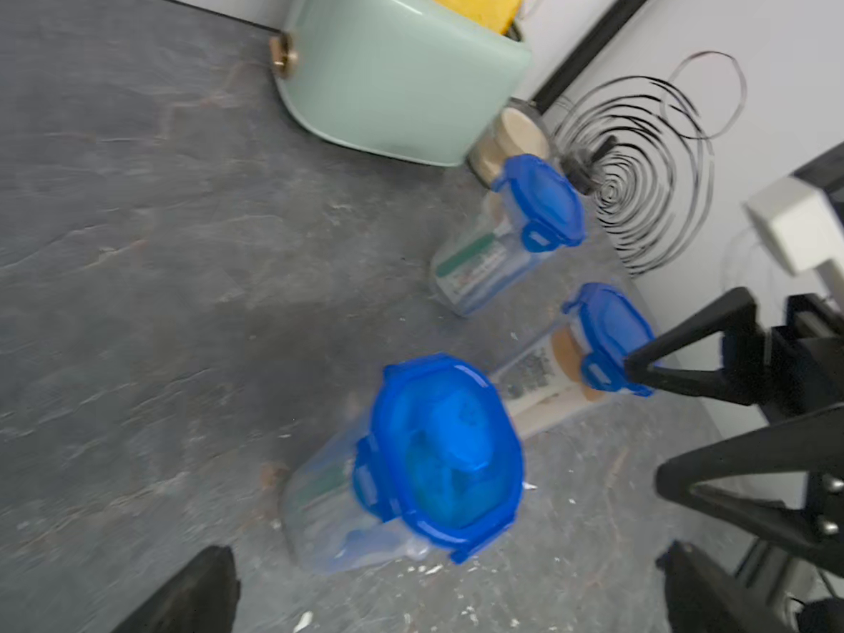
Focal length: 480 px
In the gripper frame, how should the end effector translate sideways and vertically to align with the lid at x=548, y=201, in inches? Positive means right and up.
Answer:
[3.4, -1.2]
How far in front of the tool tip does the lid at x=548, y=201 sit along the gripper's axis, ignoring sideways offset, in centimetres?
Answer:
32.9
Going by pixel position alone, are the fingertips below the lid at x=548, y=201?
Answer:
yes
